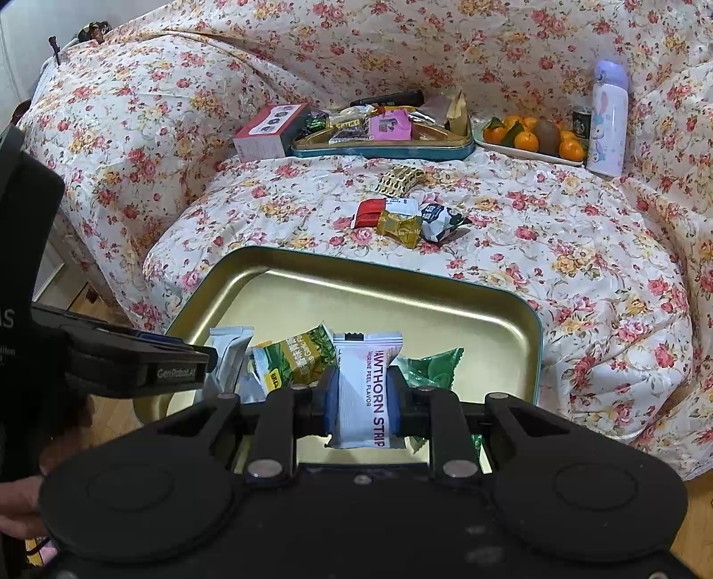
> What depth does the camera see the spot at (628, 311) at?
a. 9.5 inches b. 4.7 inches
a. 9.5 inches
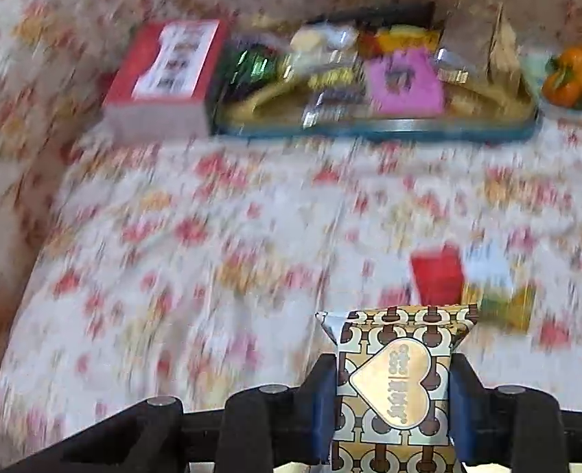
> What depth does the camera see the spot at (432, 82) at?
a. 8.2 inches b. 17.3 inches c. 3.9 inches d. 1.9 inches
b. 17.3 inches
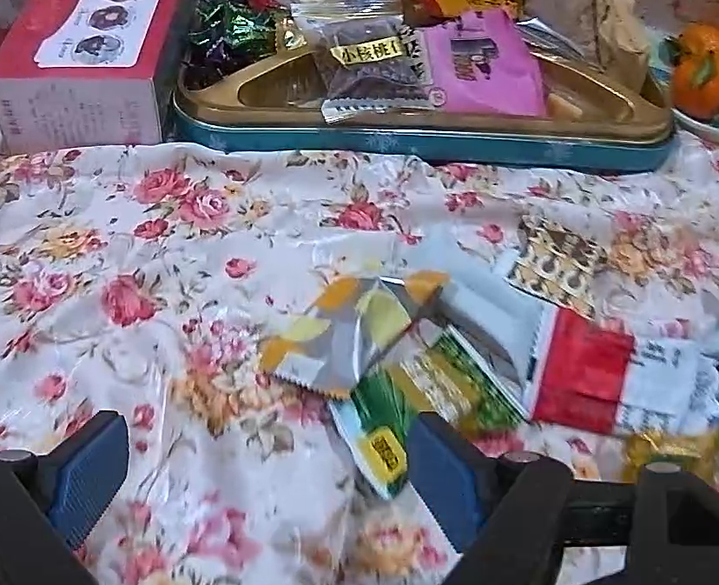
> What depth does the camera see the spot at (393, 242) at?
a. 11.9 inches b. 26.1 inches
a. 11.9 inches
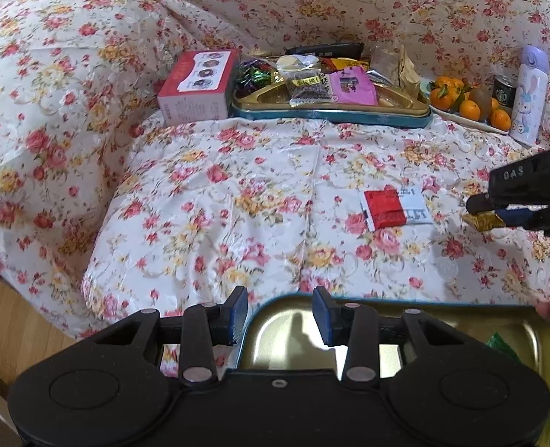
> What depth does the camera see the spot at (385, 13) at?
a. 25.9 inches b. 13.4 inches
b. 13.4 inches
